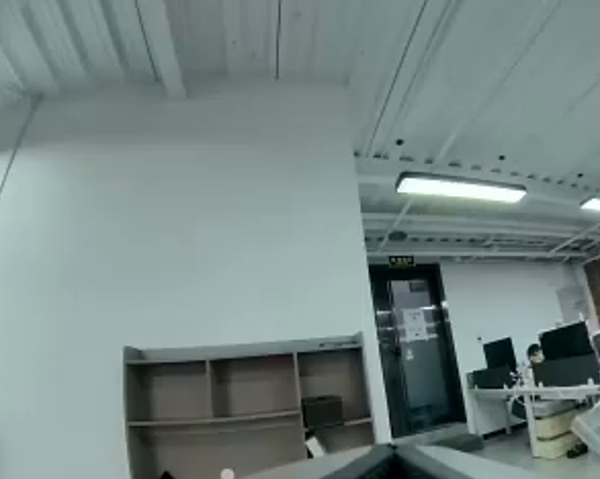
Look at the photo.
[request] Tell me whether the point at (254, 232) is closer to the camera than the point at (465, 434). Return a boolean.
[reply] True
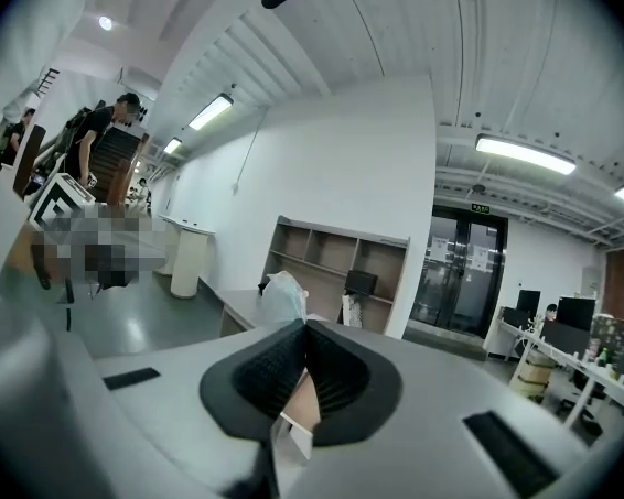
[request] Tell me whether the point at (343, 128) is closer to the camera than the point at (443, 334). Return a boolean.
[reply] True
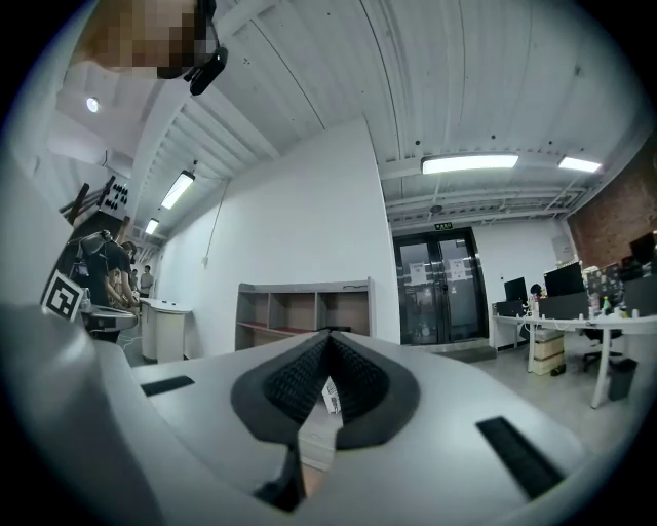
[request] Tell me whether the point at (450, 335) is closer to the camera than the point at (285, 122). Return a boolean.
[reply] False
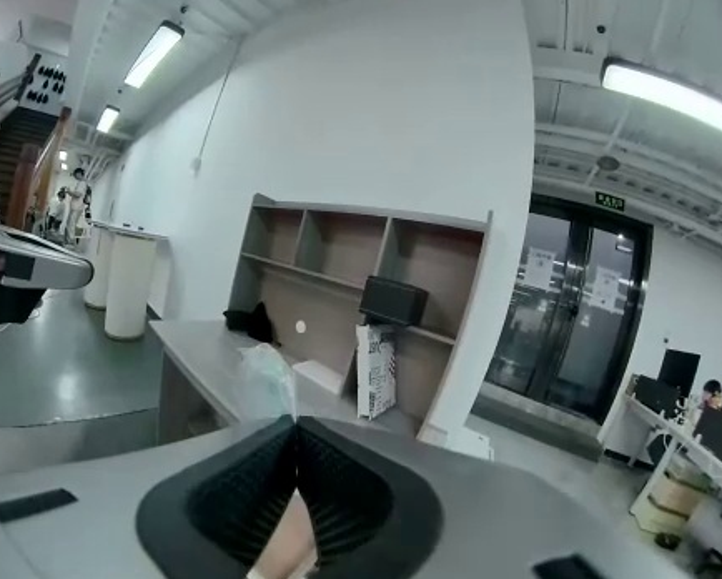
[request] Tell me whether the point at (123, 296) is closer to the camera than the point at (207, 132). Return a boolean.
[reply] True
